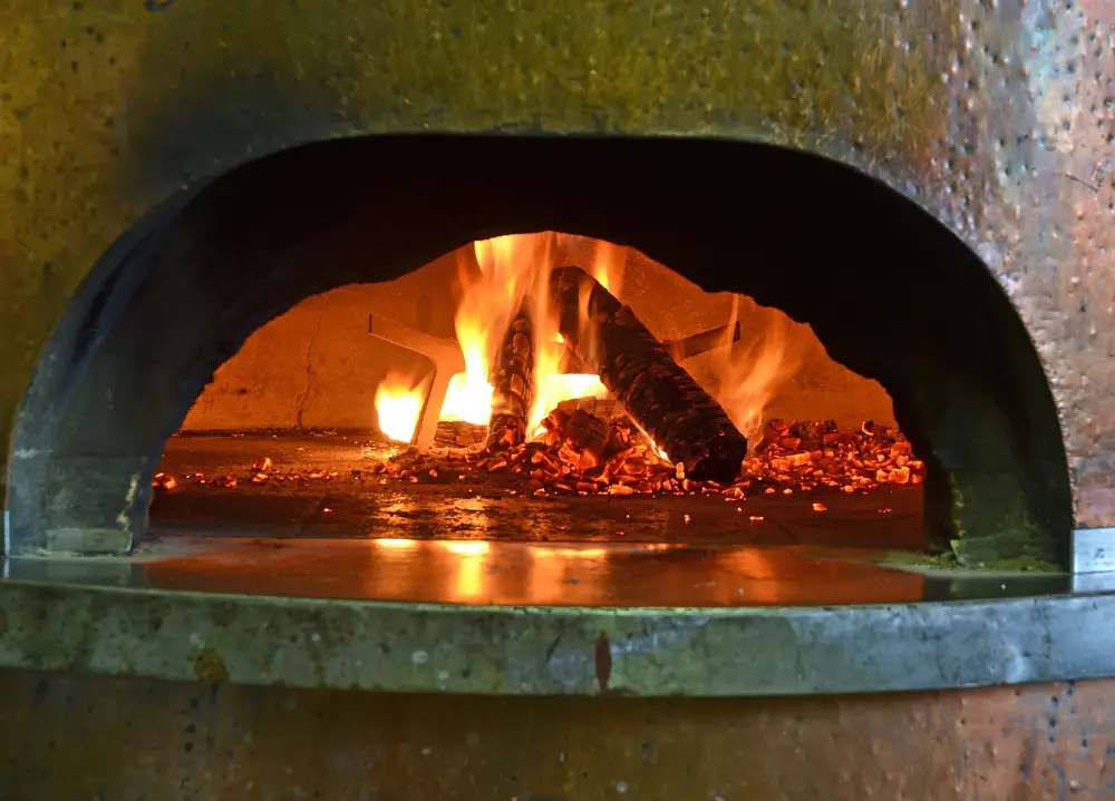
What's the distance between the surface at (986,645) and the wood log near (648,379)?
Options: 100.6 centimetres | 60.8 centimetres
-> 60.8 centimetres
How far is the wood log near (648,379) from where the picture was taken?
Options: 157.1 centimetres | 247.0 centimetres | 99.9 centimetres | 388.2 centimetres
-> 157.1 centimetres
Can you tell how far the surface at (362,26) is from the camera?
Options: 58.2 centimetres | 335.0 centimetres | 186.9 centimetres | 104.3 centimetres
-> 104.3 centimetres
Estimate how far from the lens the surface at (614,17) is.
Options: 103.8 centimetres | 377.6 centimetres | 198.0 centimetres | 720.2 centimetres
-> 103.8 centimetres
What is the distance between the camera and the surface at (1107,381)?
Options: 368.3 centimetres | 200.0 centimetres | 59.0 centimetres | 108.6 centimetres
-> 108.6 centimetres
